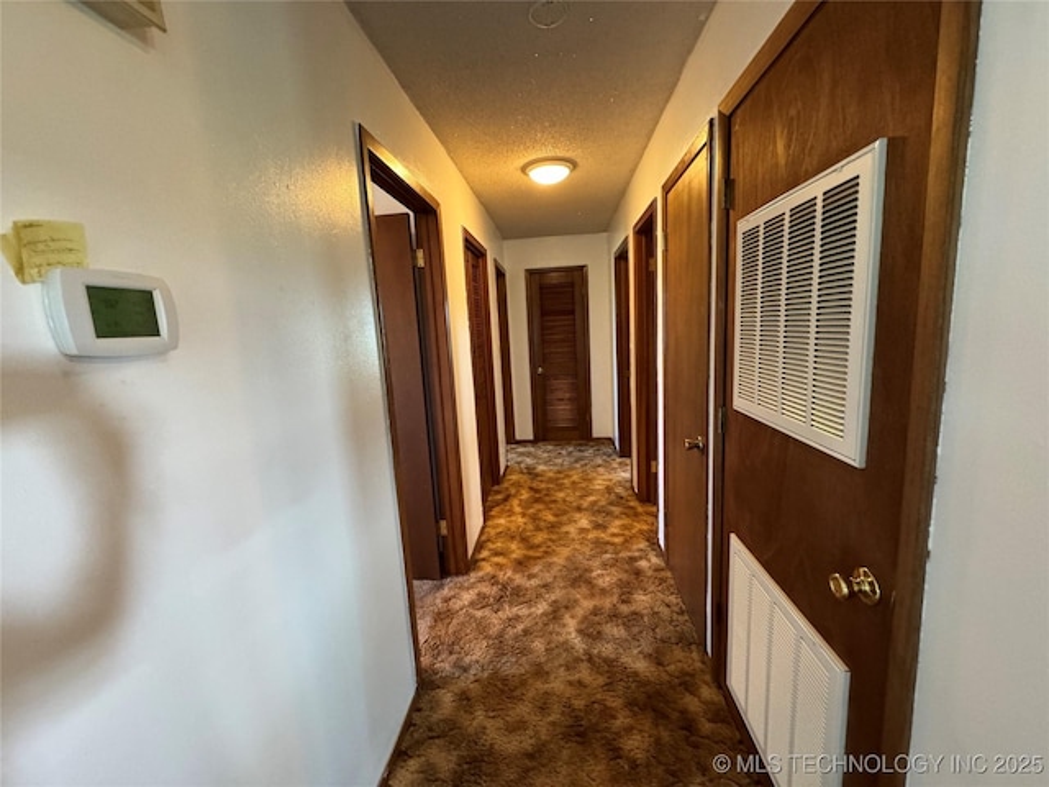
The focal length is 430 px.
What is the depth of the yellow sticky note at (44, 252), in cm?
51.2
